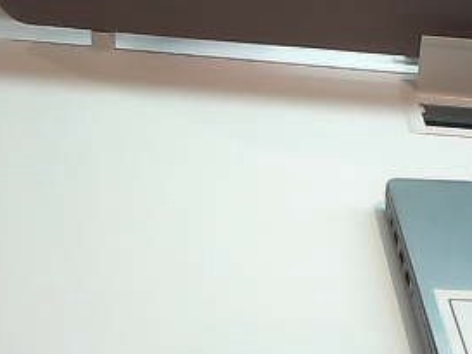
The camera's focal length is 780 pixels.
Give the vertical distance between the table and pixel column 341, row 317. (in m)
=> 0.000 meters
